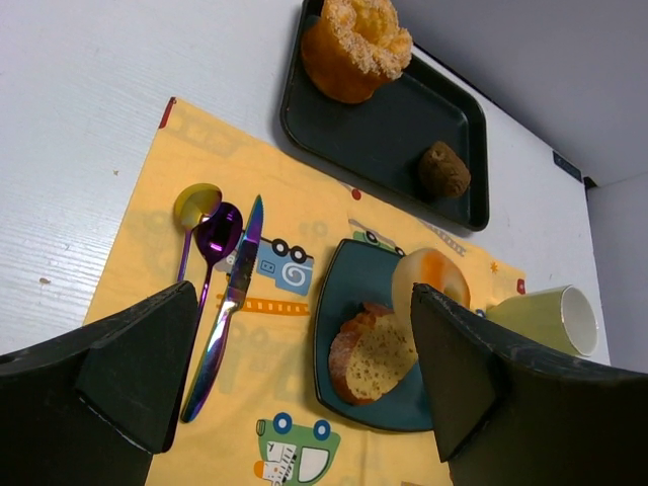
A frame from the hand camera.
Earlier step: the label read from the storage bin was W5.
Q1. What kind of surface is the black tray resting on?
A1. It is resting mostly on a white tabletop with a faint wood-like grain.

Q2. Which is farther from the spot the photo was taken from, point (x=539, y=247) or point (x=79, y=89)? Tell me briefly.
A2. Point (x=539, y=247) is the more distant one.

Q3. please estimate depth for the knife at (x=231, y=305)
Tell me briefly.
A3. Looks like 35.9 centimeters.

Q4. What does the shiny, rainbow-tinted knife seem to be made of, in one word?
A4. Metal

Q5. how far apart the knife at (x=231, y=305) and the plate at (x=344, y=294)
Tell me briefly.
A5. Straight line: 11.8 centimeters.

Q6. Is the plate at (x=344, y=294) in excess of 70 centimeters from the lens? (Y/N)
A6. N

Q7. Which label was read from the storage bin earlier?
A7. The label was W5.

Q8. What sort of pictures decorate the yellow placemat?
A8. It is decorated with cartoon vehicles, including a green one and a blue one.

